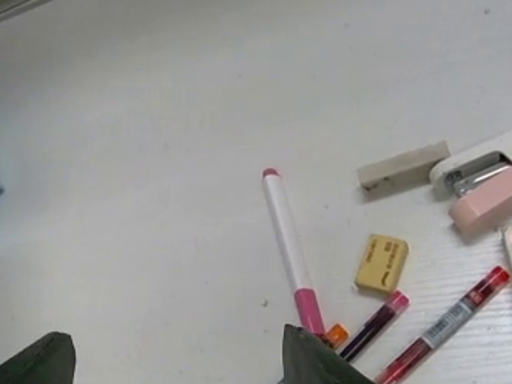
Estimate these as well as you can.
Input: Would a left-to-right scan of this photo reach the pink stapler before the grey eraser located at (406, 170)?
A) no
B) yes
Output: A)
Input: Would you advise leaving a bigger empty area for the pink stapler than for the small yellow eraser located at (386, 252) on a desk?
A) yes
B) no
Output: A)
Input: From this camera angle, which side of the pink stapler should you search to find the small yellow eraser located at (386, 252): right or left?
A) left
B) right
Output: A)
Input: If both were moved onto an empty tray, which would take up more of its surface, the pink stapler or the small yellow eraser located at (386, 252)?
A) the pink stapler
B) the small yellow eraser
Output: A)
